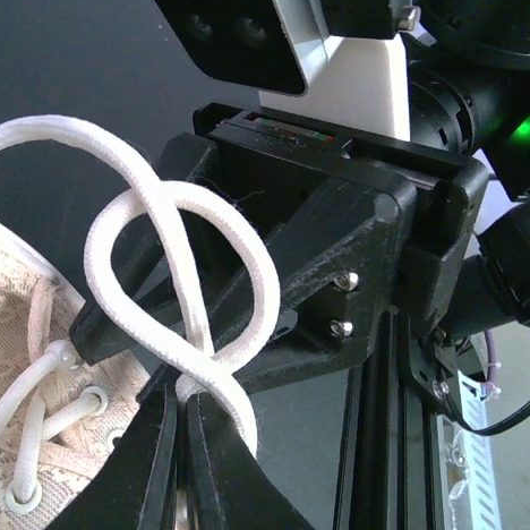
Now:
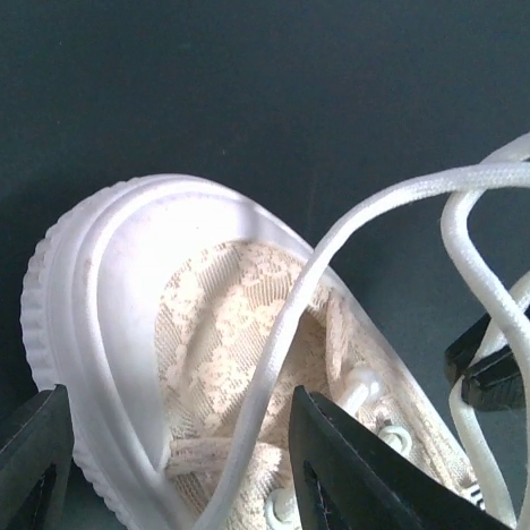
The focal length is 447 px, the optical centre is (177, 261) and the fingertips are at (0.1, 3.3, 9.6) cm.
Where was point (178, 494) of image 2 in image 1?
out of view
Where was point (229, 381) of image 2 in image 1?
out of view
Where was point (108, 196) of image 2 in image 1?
out of view
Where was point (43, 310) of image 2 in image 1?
out of view
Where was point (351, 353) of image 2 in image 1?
[56, 330]
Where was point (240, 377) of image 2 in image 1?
out of view
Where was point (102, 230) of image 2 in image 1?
out of view
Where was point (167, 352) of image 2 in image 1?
out of view
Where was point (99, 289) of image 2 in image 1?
out of view
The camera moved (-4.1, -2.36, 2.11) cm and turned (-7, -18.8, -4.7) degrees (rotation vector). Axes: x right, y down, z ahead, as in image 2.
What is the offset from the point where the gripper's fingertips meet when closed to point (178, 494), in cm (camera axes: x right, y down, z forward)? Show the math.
In image 1: out of view, so can't triangulate
Depth: about 9.8 cm
Right of the camera = (x - centre x) * depth / focal length = (178 - 177) * 9.8 / 447 = 0.0 cm
Down from the camera = (y - centre y) * depth / focal length = (494 - 261) * 9.8 / 447 = 5.1 cm
From the fingertips = (right, down, depth) - fingertips = (0.0, 5.1, 9.8) - (0.1, 3.3, 9.6) = (-0.1, 1.8, 0.2) cm
Between the fingers? maybe
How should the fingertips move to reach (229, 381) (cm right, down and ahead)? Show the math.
In image 1: out of view, so can't triangulate
Depth: about 12.3 cm
Right of the camera = (x - centre x) * depth / focal length = (229 - 177) * 12.3 / 447 = 1.4 cm
Down from the camera = (y - centre y) * depth / focal length = (381 - 261) * 12.3 / 447 = 3.3 cm
From the fingertips = (right, down, depth) - fingertips = (1.4, 3.3, 12.3) - (0.1, 3.3, 9.6) = (1.3, 0.0, 2.7) cm
Between the fingers? no
